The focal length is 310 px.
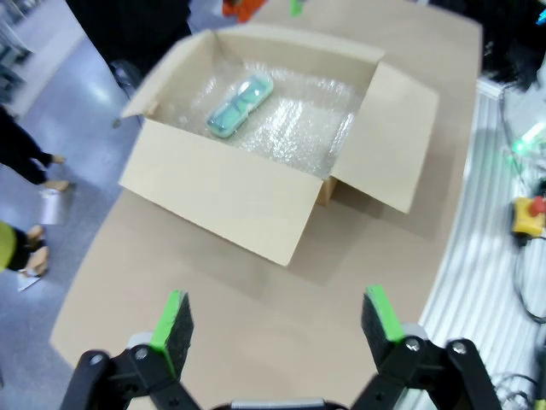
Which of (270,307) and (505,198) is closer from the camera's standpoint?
(270,307)

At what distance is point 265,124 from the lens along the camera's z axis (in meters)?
0.579

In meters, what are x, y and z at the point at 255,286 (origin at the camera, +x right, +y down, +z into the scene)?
(-0.027, 0.121, 0.477)

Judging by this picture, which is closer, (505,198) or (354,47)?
(354,47)

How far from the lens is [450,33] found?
63.0cm

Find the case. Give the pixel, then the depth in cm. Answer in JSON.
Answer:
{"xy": [239, 104], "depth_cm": 57.9}

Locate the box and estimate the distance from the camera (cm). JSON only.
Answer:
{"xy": [231, 192], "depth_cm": 44.7}

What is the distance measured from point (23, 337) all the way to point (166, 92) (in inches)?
72.81

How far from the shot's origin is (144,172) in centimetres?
49.4

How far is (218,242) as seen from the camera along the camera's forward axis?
0.513 m

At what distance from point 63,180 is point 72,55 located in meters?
1.548

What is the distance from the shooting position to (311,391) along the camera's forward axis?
15.97 inches

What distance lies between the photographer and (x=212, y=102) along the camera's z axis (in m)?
0.621

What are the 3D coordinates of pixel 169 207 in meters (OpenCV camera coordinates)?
(-0.163, -0.003, 0.469)

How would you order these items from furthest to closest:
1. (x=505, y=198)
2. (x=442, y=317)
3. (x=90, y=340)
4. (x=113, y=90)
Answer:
(x=113, y=90)
(x=505, y=198)
(x=442, y=317)
(x=90, y=340)

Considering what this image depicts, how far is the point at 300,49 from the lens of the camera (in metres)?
0.543

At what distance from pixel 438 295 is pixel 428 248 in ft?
0.559

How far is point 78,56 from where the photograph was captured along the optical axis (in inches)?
90.03

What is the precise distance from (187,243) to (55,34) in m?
3.630
